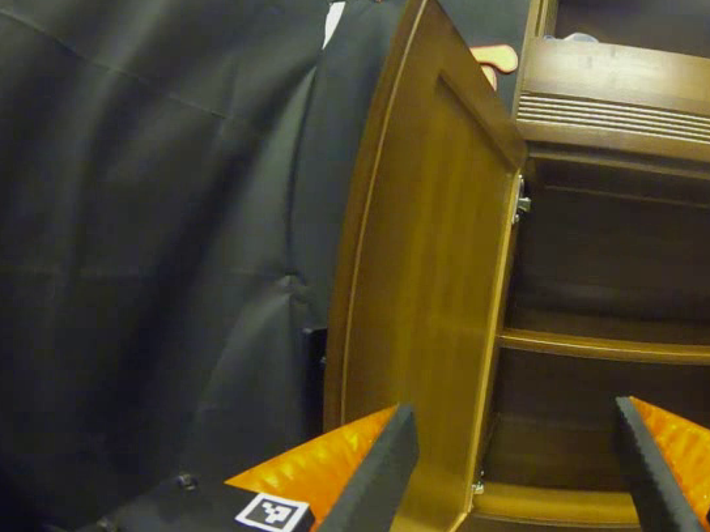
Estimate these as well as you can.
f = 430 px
Operator: What distance separates pixel [484, 32] from the camera? Say it as you would aloud.
Robot: Thirty-seven inches.
Operator: the depth at pixel [301, 492]? Say it as you would aloud.
Robot: Four inches.
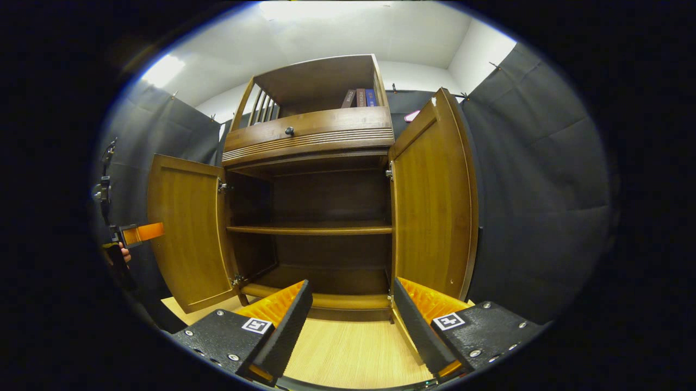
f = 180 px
Operator: What distance separates pixel [430, 132] from the camera? Say it as you would aloud.
Robot: Eight inches.
Operator: the depth at pixel [239, 145]? Say it as you would aloud.
Robot: Twenty inches.
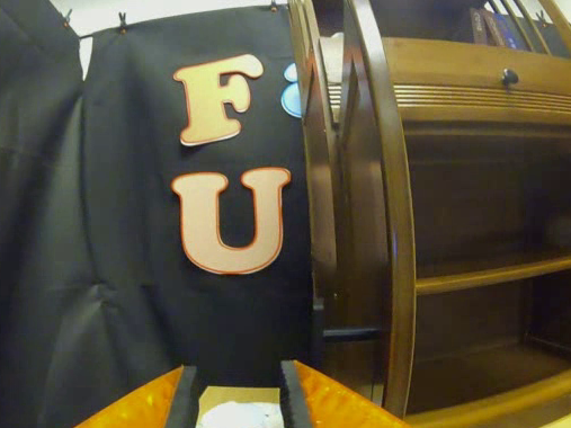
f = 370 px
Operator: What distance separates pixel [6, 360] from the camera? Say it as you would aloud.
Robot: Twenty-one inches.
Operator: the depth at pixel [421, 132]? Say it as you would aloud.
Robot: Seventeen inches.
